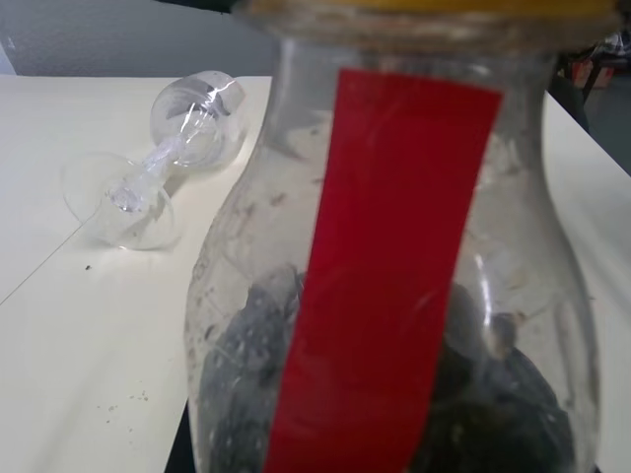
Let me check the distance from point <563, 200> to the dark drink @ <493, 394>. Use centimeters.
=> 27.8
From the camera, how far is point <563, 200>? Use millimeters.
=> 297
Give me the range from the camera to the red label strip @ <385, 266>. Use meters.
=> 0.103
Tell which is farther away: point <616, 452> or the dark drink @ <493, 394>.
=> point <616, 452>
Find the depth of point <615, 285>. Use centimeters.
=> 23.1
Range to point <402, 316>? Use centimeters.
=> 9.5
